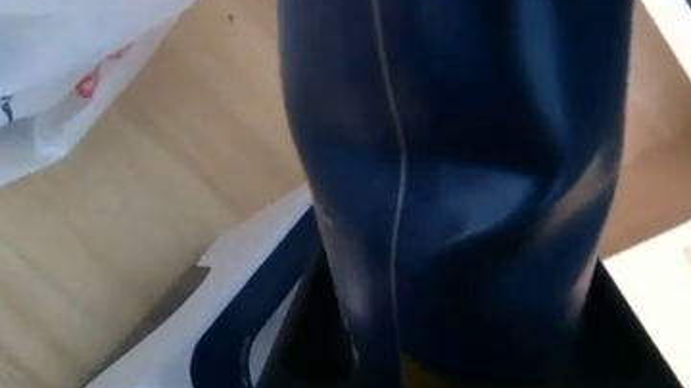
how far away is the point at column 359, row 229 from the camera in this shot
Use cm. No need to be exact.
6 centimeters
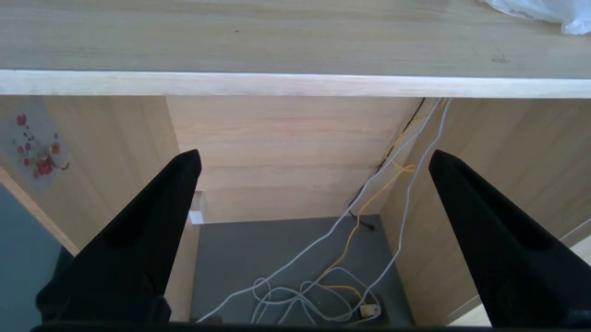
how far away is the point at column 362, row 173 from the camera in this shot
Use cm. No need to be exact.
109 centimeters
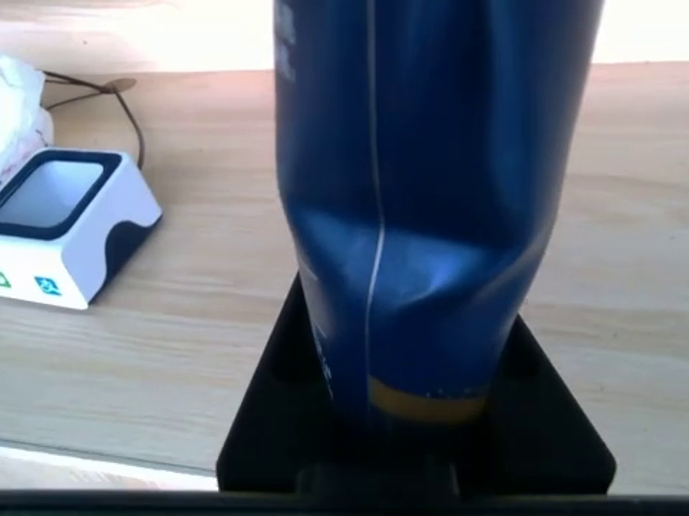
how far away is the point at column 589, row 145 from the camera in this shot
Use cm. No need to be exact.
42 centimeters
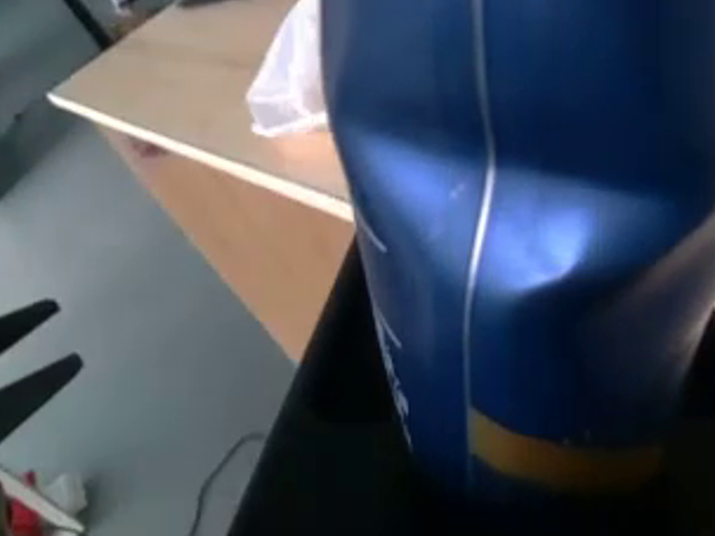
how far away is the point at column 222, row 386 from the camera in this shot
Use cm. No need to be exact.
204 centimeters
